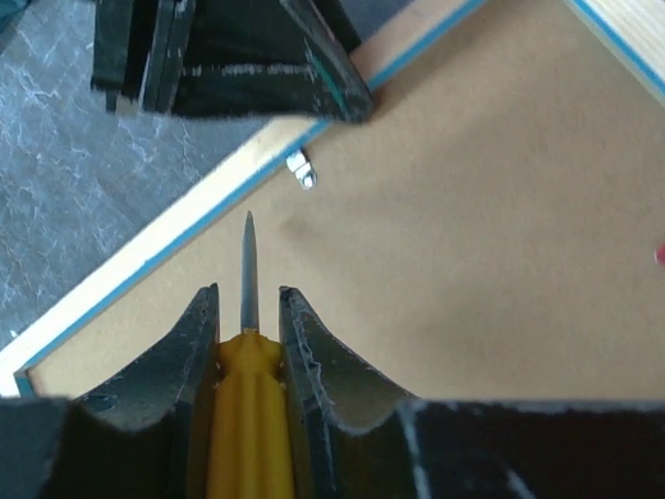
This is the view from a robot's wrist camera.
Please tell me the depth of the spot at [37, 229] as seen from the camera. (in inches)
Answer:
12.0 inches
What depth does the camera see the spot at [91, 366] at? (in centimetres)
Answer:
27.1 centimetres
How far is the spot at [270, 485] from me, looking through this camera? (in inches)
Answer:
3.4 inches
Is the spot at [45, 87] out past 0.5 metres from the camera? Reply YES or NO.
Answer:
NO
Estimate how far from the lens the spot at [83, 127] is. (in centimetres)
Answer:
29.7 centimetres
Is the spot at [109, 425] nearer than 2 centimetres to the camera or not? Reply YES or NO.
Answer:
NO
